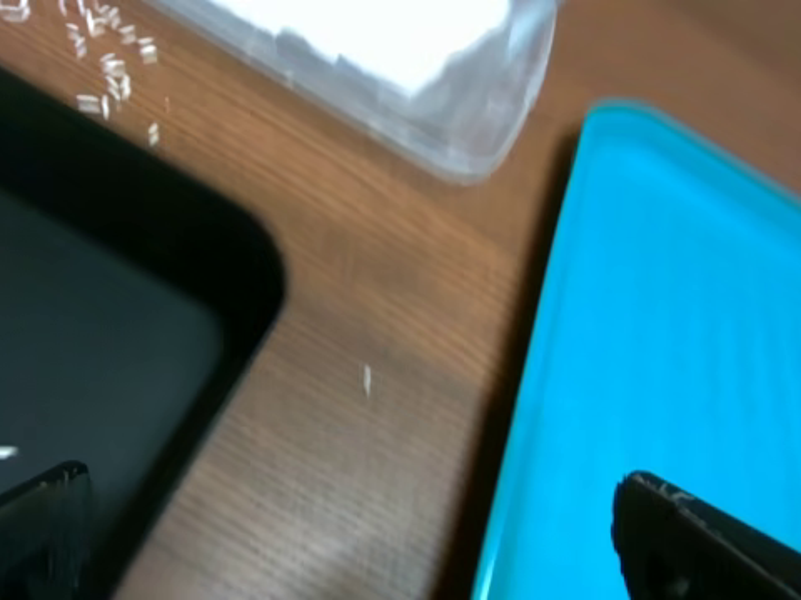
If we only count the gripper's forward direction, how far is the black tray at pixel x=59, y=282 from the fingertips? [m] ~0.070 metres
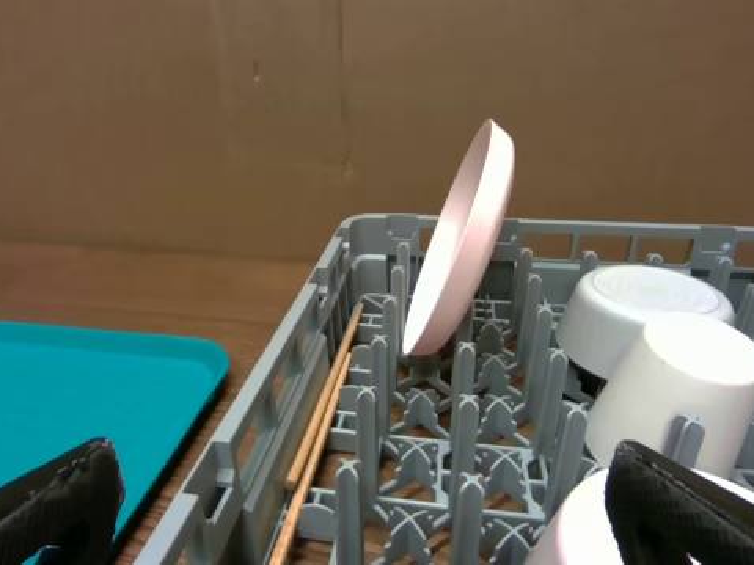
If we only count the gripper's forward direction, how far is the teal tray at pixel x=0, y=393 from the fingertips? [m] ~0.268 metres
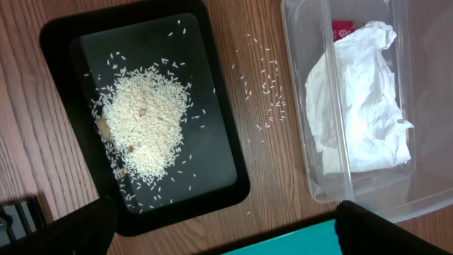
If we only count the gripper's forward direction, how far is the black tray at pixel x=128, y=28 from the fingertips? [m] ~0.246 metres
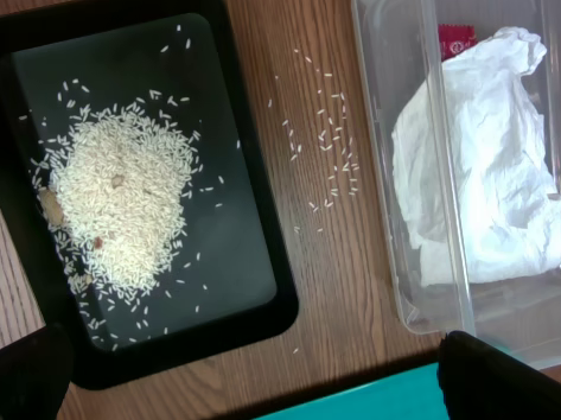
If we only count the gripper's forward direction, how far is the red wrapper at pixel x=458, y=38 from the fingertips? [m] ~0.245 metres
